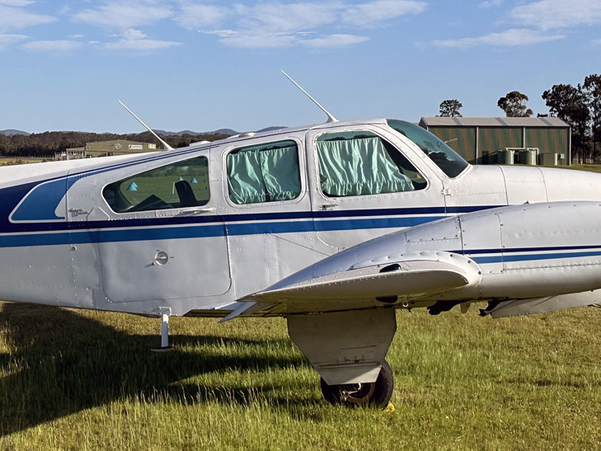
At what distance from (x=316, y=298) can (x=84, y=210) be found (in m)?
2.76

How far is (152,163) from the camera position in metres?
7.18

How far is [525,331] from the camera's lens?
37.5 ft

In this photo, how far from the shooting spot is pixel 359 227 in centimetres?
698

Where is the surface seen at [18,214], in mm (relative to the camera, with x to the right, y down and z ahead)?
(-2916, -107, 7188)

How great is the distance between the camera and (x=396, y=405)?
774 cm

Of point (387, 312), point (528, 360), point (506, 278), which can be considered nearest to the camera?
point (506, 278)

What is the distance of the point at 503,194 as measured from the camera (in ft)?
23.6

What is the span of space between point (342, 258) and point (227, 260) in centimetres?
127

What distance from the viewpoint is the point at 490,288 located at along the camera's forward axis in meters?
6.27

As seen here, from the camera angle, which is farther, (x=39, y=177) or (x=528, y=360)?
(x=528, y=360)

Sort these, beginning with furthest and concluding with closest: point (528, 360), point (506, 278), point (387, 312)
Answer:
point (528, 360) > point (387, 312) > point (506, 278)

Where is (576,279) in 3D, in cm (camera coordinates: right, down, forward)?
(220, 44, 631)

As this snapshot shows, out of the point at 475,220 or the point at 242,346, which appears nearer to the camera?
the point at 475,220

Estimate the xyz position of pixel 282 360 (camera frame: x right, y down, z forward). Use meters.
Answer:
(-0.26, 1.76, 9.55)

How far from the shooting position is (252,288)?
23.3 ft

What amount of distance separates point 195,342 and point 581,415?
5.22 metres

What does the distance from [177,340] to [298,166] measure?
4.77m

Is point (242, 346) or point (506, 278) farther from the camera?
point (242, 346)

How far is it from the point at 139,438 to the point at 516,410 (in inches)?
147

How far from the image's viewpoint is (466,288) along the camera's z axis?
6224 mm

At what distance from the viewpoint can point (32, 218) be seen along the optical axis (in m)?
7.17

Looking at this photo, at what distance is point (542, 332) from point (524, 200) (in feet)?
15.4
